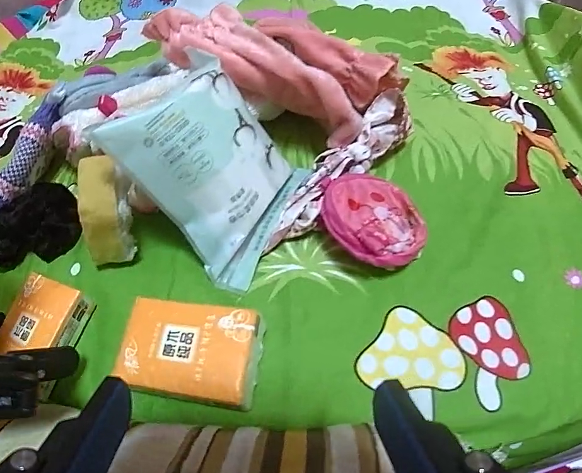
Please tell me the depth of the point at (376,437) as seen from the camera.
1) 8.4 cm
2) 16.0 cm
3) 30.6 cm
2)
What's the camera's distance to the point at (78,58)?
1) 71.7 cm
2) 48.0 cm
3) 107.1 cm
2)
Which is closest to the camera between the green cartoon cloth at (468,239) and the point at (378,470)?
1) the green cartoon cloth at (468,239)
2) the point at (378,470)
2)
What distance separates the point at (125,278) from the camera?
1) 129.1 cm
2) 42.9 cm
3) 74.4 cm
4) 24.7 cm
4)
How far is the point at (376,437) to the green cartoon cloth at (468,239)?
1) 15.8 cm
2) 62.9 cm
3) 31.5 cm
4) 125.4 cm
1)
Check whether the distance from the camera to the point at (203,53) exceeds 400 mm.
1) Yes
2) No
2)
